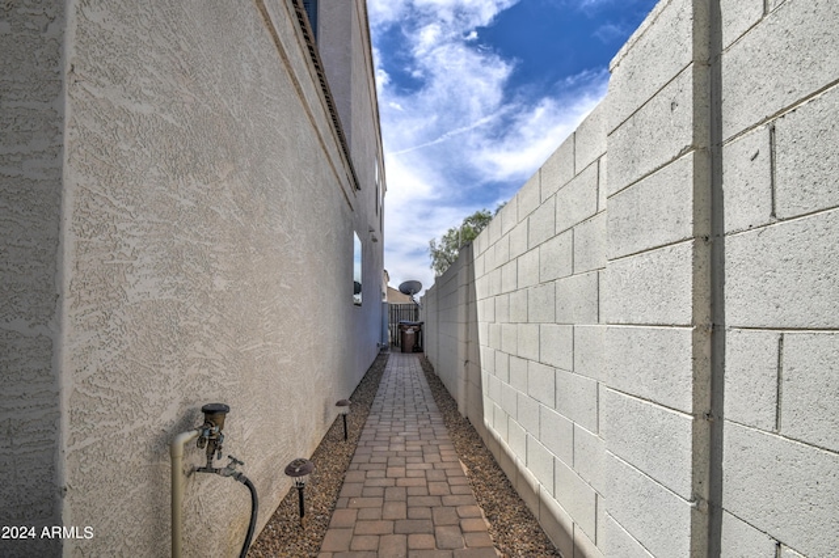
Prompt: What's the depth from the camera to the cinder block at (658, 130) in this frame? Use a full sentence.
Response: The estimated depth of the cinder block at (658, 130) from the camera is 1237 millimeters.

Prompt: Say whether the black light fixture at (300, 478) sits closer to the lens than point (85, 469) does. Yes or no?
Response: No.

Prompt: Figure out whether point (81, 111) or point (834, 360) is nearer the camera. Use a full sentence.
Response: The nearer to the camera, of point (834, 360) and point (81, 111), is point (834, 360).

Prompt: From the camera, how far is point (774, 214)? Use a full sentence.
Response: Seen from the camera, point (774, 214) lies at a depth of 979 millimeters.

